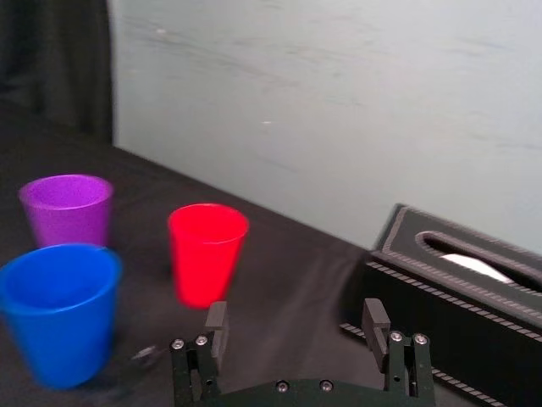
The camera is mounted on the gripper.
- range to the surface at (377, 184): 72 centimetres
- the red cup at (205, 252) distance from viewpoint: 26 centimetres
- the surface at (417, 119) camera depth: 64 centimetres
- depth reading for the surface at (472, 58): 57 centimetres
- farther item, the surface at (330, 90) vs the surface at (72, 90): the surface at (72, 90)
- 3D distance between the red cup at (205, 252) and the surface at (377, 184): 54 centimetres
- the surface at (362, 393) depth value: 11 centimetres
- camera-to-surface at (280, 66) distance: 71 centimetres
